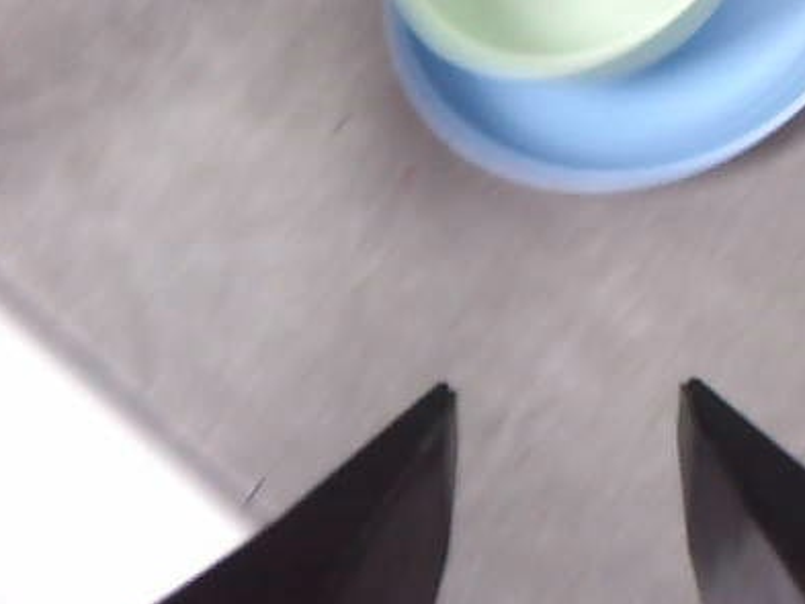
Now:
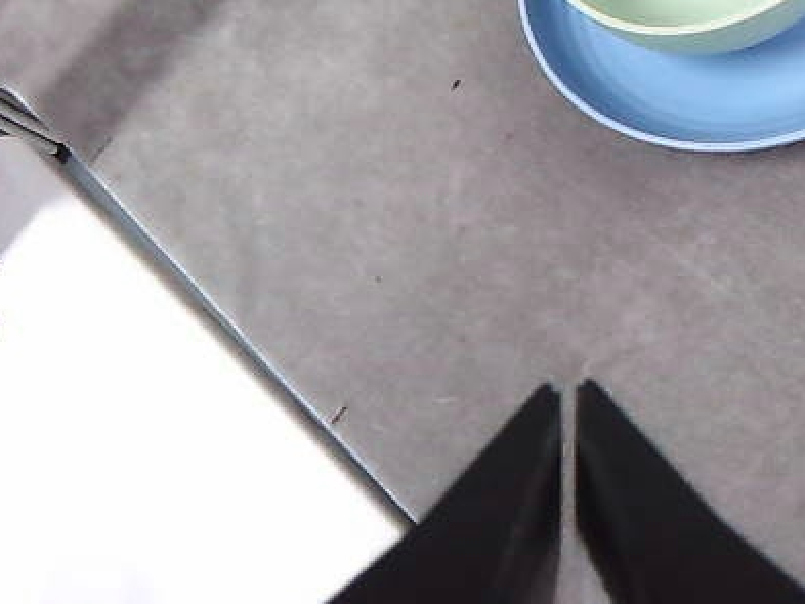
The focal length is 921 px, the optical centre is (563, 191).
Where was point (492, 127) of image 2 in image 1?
[385, 171]
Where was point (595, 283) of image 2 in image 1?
[509, 333]
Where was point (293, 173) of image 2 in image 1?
[177, 238]
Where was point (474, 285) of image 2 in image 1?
[381, 346]
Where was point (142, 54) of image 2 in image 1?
[1, 118]
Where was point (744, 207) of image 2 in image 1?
[657, 237]
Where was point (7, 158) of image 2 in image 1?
out of view
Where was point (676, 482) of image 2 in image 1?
on the gripper
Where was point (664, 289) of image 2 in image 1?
[582, 334]
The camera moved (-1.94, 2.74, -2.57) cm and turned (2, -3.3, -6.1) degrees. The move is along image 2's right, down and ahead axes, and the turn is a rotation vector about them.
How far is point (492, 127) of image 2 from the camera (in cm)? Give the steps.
Match in image 1: (385, 171)
Lens distortion: small
Corrected for the turn = (385, 171) rotated by (-2, 3.3, 6.1) degrees = (441, 187)
Disparity in y = 187 - 127 = 60 px
Pixels from centre = 187 - 191 = -4 px
Depth = (focal length * move down - pixels from centre * move ahead) / disparity = (921 * 2.74 - (-4) * (-2.57)) / 60 = (2523.54 - 10.28) / 60 = 2513.26 / 60 = 41.9 cm
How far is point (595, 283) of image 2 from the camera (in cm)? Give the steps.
Match in image 1: (509, 333)
Lens distortion: small
Corrected for the turn = (509, 333) rotated by (-2, 3.3, 6.1) degrees = (545, 362)
Disparity in y = 362 - 283 = 79 px
Pixels from centre = 362 - 191 = 171 px
Depth = (focal length * move down - pixels from centre * move ahead) / disparity = (921 * 2.74 - 171 * (-2.57)) / 79 = (2523.54 - (-439.47)) / 79 = 2963.01 / 79 = 37.5 cm
